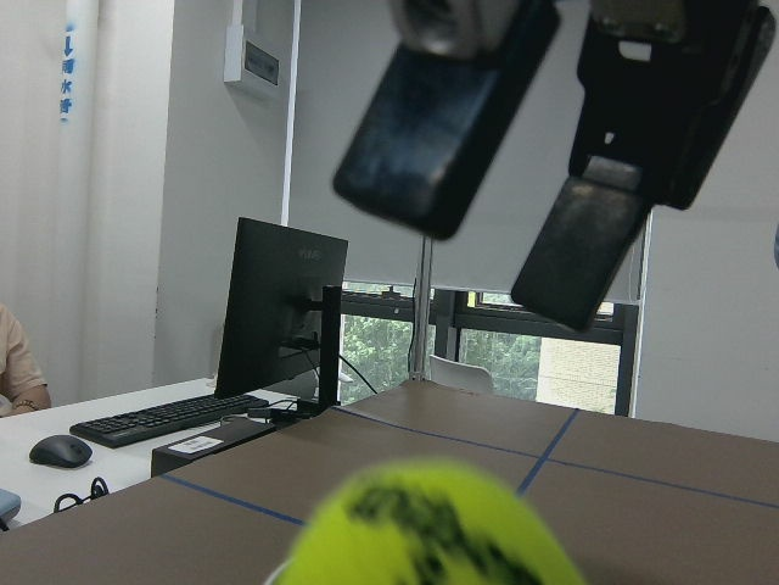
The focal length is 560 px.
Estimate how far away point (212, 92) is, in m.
2.423
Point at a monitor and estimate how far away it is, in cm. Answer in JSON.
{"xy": [282, 319], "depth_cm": 113.3}
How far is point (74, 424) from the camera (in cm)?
114.3
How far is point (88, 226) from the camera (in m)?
2.378
